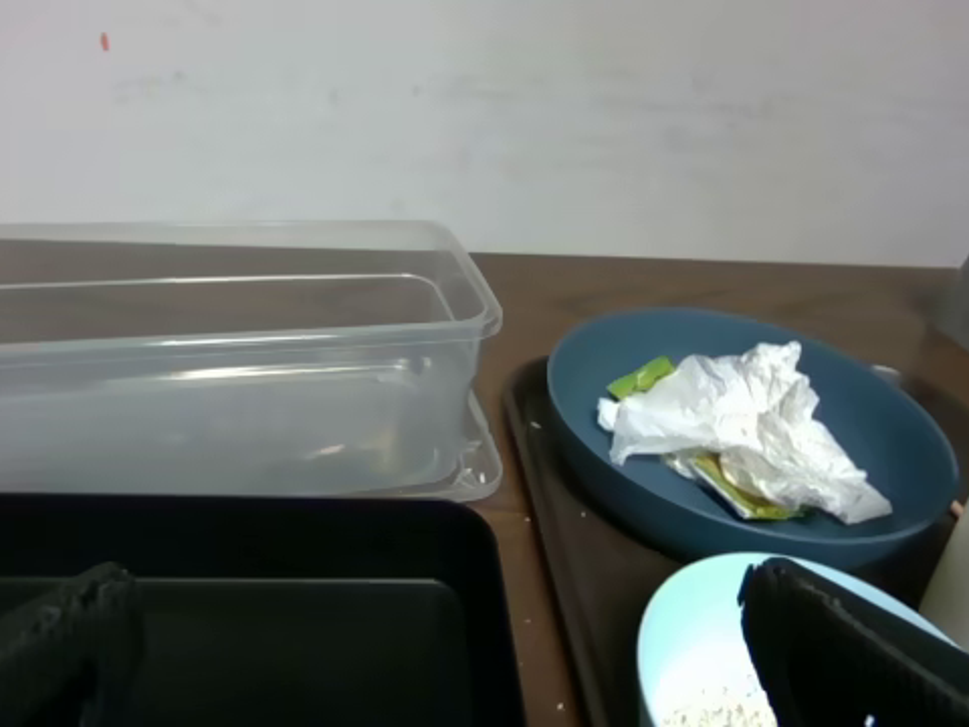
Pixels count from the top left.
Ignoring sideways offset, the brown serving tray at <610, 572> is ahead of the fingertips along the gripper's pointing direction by 6 in.
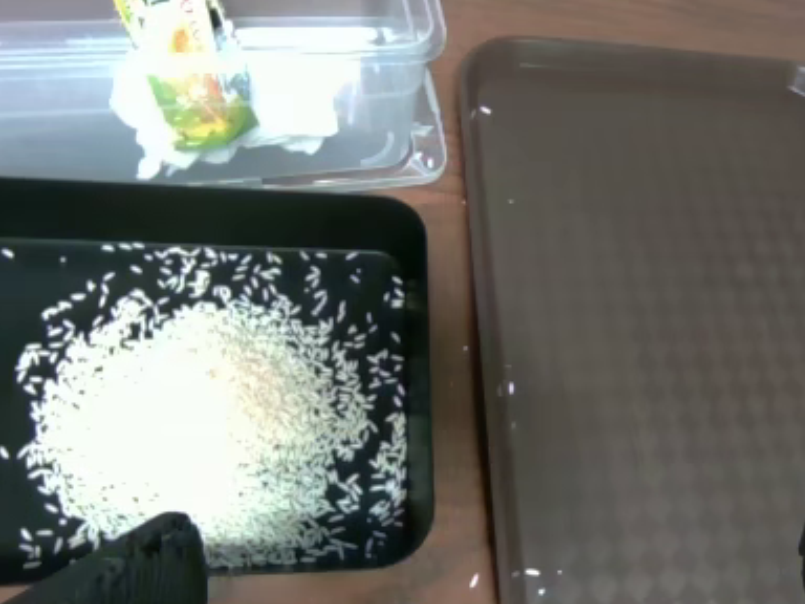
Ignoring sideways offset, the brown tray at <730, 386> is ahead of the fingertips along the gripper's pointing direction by 10 in.
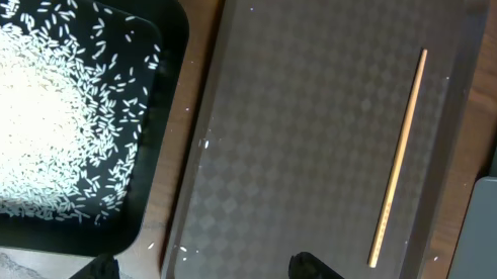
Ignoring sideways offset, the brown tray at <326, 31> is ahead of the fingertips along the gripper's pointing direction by 10 in.
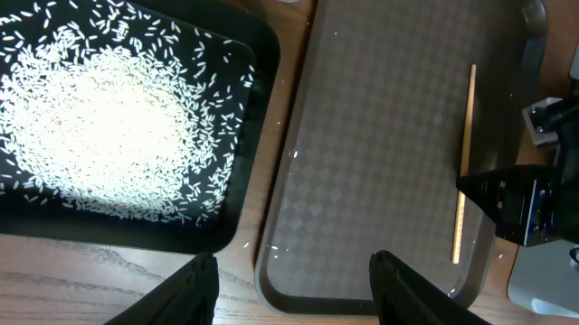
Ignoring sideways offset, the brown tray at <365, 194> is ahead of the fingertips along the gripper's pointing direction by 8 in.
